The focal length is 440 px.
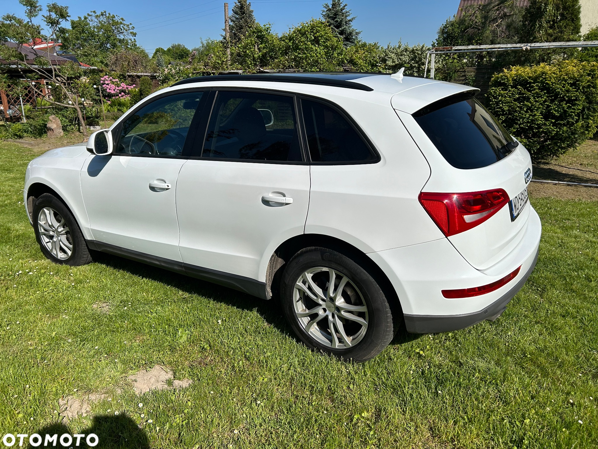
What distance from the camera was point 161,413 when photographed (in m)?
2.60

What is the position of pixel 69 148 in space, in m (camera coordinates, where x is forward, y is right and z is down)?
(4.43, -2.31, -0.77)

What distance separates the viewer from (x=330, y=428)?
248 centimetres

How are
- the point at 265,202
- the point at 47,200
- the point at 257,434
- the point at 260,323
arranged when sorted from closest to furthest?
the point at 257,434 → the point at 265,202 → the point at 260,323 → the point at 47,200

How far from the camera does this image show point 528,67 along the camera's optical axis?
7988mm

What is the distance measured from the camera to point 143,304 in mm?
3879

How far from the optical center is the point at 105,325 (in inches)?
139

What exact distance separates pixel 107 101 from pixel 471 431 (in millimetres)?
23769

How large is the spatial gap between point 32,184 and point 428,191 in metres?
4.15

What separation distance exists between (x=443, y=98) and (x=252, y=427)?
2314 millimetres

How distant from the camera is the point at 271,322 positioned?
11.7ft

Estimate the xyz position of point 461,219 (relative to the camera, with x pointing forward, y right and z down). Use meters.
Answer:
(2.38, 0.88, -0.03)

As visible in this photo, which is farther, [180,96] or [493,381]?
[180,96]

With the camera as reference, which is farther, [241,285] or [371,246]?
[241,285]

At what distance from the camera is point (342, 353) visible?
2998 millimetres

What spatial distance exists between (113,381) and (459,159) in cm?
259

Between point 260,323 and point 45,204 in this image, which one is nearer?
point 260,323

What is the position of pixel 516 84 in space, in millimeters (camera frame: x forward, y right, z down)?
(7570, 3756, -2407)

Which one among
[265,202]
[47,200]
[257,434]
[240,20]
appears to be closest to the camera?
[257,434]

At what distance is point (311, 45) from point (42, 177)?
11807 millimetres

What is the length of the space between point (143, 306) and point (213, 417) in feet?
5.15

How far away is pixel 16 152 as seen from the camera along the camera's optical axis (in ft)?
41.5

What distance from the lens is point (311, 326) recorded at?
309 centimetres
